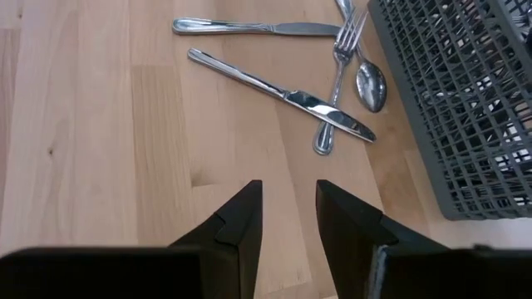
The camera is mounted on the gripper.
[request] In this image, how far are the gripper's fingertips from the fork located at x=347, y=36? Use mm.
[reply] 303
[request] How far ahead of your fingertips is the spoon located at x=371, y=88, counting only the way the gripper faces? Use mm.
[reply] 230
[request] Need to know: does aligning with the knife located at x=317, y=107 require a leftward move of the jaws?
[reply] No
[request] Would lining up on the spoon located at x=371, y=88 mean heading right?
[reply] Yes
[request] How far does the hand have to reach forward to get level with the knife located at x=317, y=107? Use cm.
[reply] 19.6
